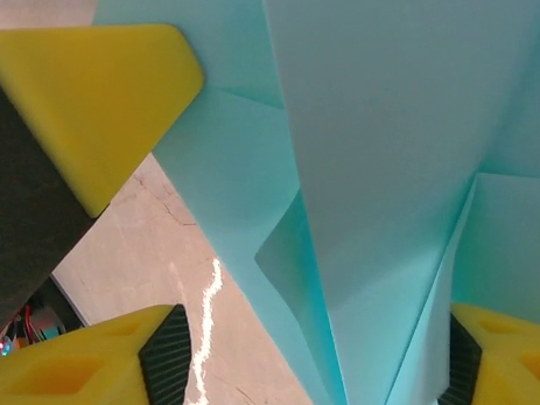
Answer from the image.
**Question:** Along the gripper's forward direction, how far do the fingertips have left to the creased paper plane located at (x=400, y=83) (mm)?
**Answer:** 10 mm from the fingertips.

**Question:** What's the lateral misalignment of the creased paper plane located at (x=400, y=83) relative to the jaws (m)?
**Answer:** 0.016 m right to line up with the creased paper plane located at (x=400, y=83).

